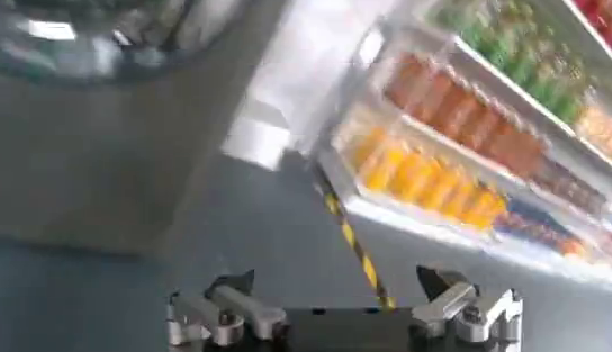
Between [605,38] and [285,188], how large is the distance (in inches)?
51.56

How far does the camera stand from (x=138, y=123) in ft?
1.960

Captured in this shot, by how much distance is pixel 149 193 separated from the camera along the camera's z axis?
673 millimetres

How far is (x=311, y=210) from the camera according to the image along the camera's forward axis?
1338 mm

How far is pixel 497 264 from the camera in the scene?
195.2 cm

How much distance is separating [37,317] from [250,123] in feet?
2.899

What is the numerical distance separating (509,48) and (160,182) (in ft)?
4.125

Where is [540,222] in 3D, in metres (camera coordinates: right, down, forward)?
(1.383, 0.271, 2.117)

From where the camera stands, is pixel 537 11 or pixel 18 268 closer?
pixel 18 268

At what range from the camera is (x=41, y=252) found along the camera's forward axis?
64.2cm

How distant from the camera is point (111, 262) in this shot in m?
0.703

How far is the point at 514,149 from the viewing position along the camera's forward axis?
157.3 cm

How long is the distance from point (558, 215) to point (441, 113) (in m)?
1.558

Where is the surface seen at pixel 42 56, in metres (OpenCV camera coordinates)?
(-0.351, -0.159, 0.512)

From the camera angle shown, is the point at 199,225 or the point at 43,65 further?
the point at 199,225

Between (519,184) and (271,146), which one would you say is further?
(519,184)

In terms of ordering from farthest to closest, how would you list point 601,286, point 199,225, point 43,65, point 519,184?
1. point 601,286
2. point 519,184
3. point 199,225
4. point 43,65

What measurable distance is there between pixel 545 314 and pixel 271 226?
4.852 feet

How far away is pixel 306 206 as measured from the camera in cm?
134.8

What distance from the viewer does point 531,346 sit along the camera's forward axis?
1.345 metres

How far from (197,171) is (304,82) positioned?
2.849 feet

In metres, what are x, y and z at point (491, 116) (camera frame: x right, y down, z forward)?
(0.728, -0.234, 1.437)

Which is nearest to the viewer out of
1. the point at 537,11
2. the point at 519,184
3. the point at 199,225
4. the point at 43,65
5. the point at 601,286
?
the point at 43,65
